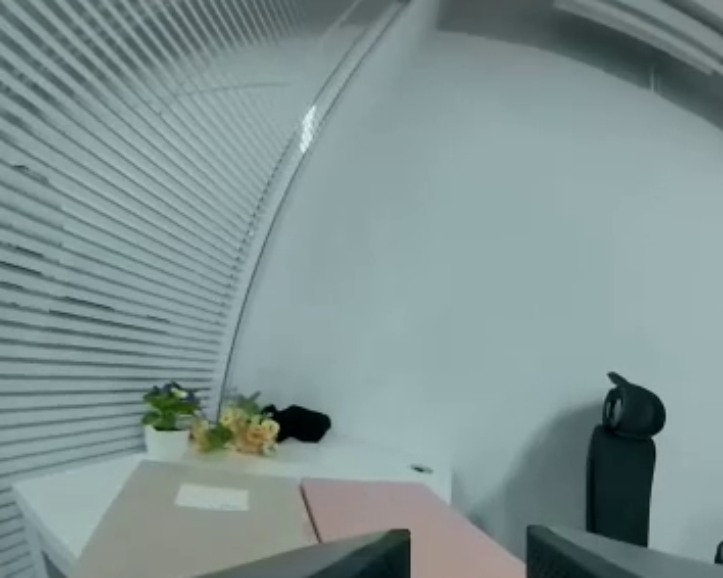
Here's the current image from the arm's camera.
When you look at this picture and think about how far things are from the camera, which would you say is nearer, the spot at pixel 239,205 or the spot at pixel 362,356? spot at pixel 239,205
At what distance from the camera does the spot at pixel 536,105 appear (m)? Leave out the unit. 1.139
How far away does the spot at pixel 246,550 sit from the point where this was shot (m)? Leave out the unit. 0.250
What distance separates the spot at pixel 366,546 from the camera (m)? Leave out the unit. 0.083
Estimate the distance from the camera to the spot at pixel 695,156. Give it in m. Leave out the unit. 0.892
